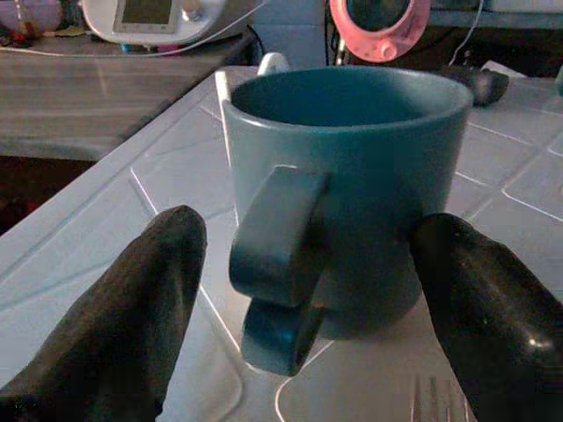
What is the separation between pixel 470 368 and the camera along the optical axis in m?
0.071

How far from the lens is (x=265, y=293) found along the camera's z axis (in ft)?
0.246

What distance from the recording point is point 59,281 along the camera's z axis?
0.529ft

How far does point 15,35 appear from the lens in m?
0.678

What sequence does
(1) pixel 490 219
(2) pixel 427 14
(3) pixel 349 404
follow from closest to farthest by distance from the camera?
1. (3) pixel 349 404
2. (1) pixel 490 219
3. (2) pixel 427 14

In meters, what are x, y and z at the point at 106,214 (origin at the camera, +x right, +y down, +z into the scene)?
(-0.103, 0.004, 0.209)

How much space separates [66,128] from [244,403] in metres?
0.325

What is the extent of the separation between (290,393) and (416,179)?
0.259 feet

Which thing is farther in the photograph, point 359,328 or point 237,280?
point 359,328

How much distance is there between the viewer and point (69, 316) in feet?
0.197

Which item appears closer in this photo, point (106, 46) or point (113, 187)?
point (113, 187)

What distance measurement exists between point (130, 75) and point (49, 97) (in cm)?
11.7

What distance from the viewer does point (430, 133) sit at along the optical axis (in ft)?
0.291

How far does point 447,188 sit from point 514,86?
16.69 inches

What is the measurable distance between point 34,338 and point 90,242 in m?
0.060

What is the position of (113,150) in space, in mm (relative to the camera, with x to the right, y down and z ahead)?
(-139, -46, 292)

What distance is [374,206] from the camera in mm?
92

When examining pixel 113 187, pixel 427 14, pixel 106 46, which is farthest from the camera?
pixel 106 46

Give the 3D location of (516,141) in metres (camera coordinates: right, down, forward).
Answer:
(0.197, -0.055, 0.295)

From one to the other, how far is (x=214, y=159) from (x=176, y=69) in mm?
316

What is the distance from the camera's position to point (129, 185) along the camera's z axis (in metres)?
0.239

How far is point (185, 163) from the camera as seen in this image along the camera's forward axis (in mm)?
268
